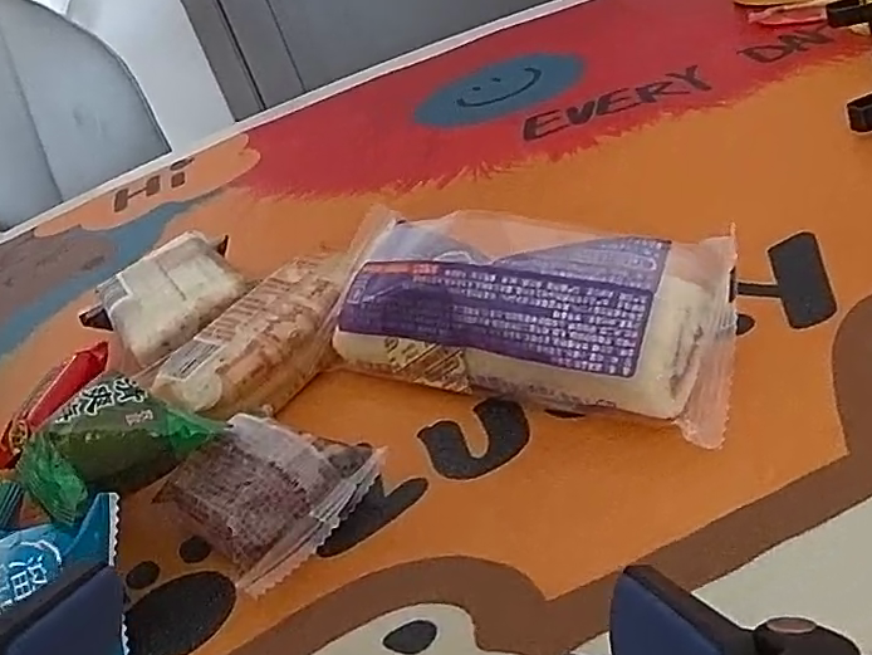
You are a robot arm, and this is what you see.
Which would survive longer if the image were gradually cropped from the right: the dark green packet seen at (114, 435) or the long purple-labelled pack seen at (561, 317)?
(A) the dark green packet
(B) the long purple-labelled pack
(A)
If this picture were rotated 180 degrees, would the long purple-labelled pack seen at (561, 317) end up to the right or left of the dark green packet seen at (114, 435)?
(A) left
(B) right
(A)
